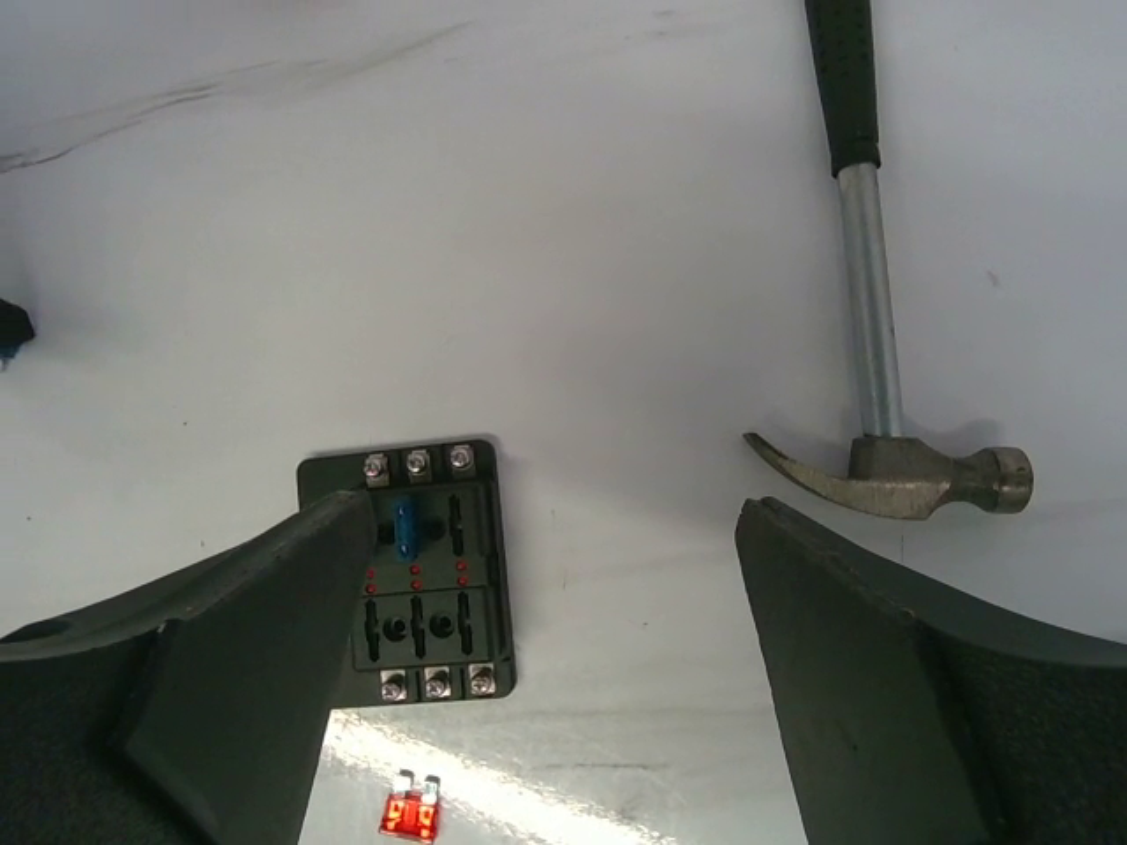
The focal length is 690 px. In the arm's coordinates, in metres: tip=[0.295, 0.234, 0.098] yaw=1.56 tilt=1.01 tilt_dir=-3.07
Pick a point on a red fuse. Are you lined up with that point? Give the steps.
Red fuse: at (412, 808)
Spot straight below the gripper: (585, 512)
Gap right in the image ≈ -0.058 m
Gap up in the image ≈ -0.098 m
Image right, in the arm's axes = (cos(yaw), sin(yaw)) = (cos(1.56), sin(1.56)) = (0.011, 1.000)
Image up, in the arm's axes = (-sin(yaw), cos(yaw)) = (-1.000, 0.011)
Move = gap right · image right + gap up · image up = -0.058 · (0.011, 1.000) + (-0.098) · (-1.000, 0.011) = (0.097, -0.059) m
Target = tip + move = (0.295, 0.234) + (0.097, -0.059) = (0.392, 0.175) m
Length of the move = √(0.097² + (-0.059)²) = 0.114 m
Lined up (within 0.02 m)? 0.114 ≥ 0.02, so no
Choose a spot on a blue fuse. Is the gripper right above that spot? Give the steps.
Blue fuse: at (405, 509)
Spot straight below the gripper: (585, 512)
Gap right in the image ≈ -0.053 m
Gap up in the image ≈ 0.001 m
Image right, in the arm's axes = (cos(yaw), sin(yaw)) = (cos(1.56), sin(1.56)) = (0.011, 1.000)
Image up, in the arm's axes = (-sin(yaw), cos(yaw)) = (-1.000, 0.011)
Move = gap right · image right + gap up · image up = -0.053 · (0.011, 1.000) + 0.001 · (-1.000, 0.011) = (-0.002, -0.053) m
Target = tip + move = (0.295, 0.234) + (-0.002, -0.053) = (0.293, 0.181) m
Length of the move = √((-0.002)² + (-0.053)²) = 0.053 m
Lined up (within 0.02 m)? 0.053 ≥ 0.02, so no
